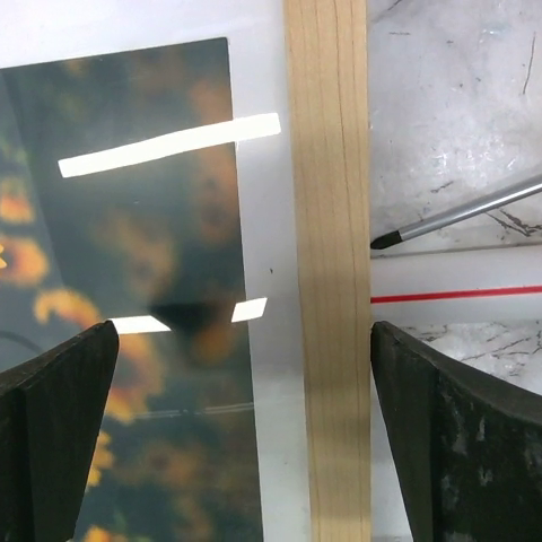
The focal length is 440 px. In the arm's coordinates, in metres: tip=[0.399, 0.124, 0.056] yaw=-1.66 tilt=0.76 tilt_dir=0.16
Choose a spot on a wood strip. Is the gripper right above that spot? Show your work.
Wood strip: at (326, 28)
Going straight down, the gripper lands at: (256, 318)
Offset right in the picture ≈ 0.028 m
Offset up in the picture ≈ 0.093 m
Picture right, in the arm's axes = (cos(yaw), sin(yaw)) = (cos(-1.66), sin(-1.66)) = (-0.089, -0.996)
Picture up, in the arm's axes = (-sin(yaw), cos(yaw)) = (0.996, -0.089)
Move = offset right × picture right + offset up × picture up = 0.028 × (-0.089, -0.996) + 0.093 × (0.996, -0.089) = (0.090, -0.036) m
Goal = tip + move = (0.399, 0.124) + (0.090, -0.036) = (0.489, 0.088) m
Length of the move = √(0.090² + (-0.036)²) = 0.097 m
Lined up (within 0.02 m)? 0.097 ≥ 0.02, so no
